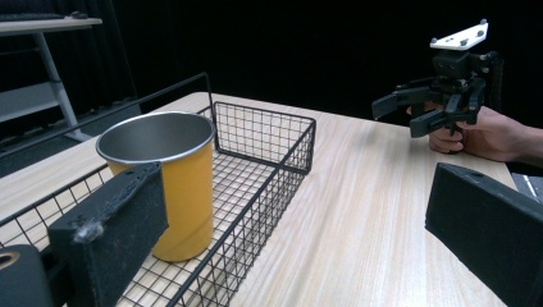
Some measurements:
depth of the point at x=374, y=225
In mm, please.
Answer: 288 millimeters.
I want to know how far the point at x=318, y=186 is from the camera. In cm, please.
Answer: 34.7 centimeters.
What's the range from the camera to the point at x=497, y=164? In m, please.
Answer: 0.389 meters.
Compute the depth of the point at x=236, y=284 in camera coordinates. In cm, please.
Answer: 23.0 centimeters.
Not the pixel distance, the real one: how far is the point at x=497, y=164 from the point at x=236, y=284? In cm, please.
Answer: 39.4 centimeters.
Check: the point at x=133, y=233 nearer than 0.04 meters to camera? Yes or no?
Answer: No.
